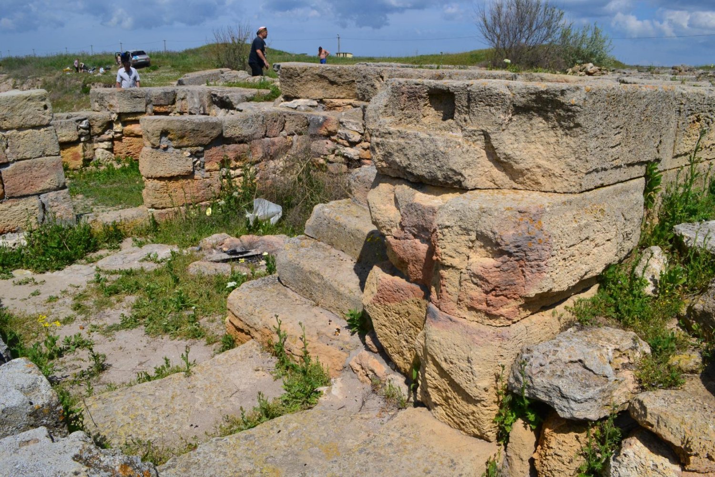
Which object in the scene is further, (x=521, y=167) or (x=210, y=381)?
(x=210, y=381)

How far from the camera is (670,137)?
10.3 ft

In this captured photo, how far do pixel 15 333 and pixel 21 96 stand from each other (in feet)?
10.2

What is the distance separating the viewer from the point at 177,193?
23.9 feet

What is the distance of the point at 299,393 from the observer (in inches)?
139

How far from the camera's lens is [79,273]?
6.11m

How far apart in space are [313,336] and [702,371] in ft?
7.67

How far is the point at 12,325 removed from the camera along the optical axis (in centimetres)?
491

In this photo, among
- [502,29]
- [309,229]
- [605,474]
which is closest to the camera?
[605,474]

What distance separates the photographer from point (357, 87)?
26.3 feet

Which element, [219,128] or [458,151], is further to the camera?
[219,128]

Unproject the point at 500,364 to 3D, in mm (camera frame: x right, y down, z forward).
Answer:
(699, 613, 2668)

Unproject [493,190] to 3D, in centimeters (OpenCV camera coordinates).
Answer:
(70, -25, 282)

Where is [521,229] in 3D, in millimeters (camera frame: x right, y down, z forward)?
(754, -40, 2510)

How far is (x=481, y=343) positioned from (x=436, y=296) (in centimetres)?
34

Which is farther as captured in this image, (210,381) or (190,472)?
(210,381)

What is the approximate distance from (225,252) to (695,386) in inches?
190

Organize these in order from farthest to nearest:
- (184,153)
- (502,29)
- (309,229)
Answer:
(502,29) > (184,153) > (309,229)

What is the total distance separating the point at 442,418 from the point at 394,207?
1195 mm

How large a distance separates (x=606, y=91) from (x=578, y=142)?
0.88ft

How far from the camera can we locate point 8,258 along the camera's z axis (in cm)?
620

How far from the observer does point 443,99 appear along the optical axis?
121 inches

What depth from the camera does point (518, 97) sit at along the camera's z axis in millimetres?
2645
